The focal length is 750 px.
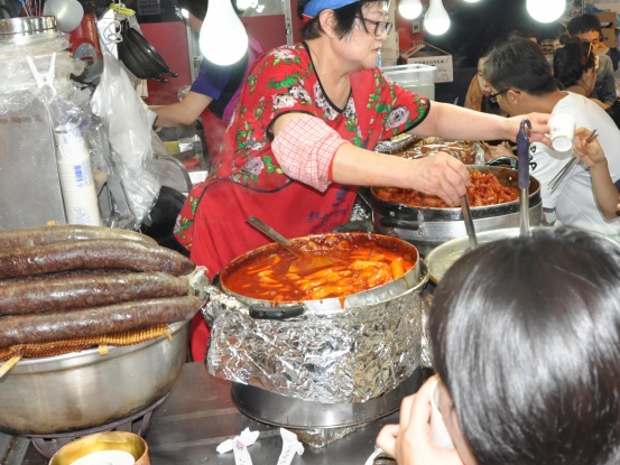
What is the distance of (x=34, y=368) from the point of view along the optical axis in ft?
5.04

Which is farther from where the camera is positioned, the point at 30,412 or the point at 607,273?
the point at 30,412

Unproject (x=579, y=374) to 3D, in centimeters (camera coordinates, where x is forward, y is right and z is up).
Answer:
(86, 32, -17)

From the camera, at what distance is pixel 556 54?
17.4 ft

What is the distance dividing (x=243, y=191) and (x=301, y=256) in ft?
2.18

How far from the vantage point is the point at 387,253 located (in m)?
2.07

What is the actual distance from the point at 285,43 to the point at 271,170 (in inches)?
280

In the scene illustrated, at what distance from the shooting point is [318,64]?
2.56 m

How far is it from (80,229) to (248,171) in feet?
3.06

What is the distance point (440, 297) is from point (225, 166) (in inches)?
72.1

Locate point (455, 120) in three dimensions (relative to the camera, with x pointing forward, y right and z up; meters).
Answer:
(2.95, 0.58, 0.45)

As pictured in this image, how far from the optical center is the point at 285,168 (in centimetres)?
229

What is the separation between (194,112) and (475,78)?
2.58m

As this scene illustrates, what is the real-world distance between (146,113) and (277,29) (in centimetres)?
599

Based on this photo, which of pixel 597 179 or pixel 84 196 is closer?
pixel 84 196

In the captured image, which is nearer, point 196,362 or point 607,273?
point 607,273

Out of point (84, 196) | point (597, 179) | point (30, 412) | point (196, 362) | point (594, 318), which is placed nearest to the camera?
point (594, 318)

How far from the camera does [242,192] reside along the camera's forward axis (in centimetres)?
269

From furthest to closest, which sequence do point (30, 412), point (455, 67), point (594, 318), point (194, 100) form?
1. point (455, 67)
2. point (194, 100)
3. point (30, 412)
4. point (594, 318)

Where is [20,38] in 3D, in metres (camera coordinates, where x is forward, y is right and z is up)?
(2.89, -1.06, 0.72)

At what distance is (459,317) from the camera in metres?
0.93

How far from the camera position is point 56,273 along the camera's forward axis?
167cm

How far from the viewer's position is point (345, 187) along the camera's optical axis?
277 cm
